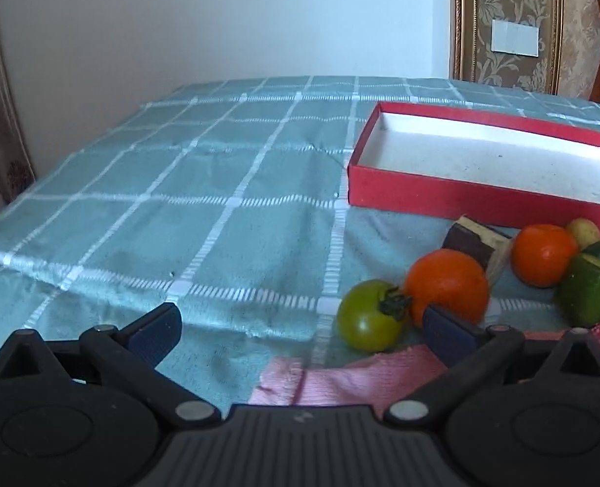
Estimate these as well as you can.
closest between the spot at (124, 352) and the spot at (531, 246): the spot at (124, 352)
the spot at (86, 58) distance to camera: 74.7 cm
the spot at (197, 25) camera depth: 75.3 cm
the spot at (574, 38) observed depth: 78.2 cm
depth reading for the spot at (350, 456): 5.1 cm
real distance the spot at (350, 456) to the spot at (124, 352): 6.1 cm
